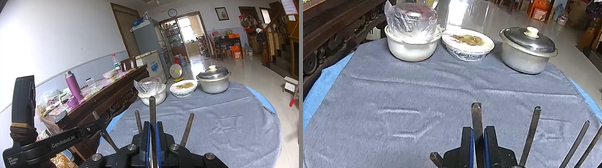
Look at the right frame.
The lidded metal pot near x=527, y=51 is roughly 20.3 cm across.
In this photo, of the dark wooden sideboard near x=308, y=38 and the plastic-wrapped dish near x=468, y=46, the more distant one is the plastic-wrapped dish.
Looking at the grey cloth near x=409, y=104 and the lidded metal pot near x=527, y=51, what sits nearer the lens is the grey cloth.
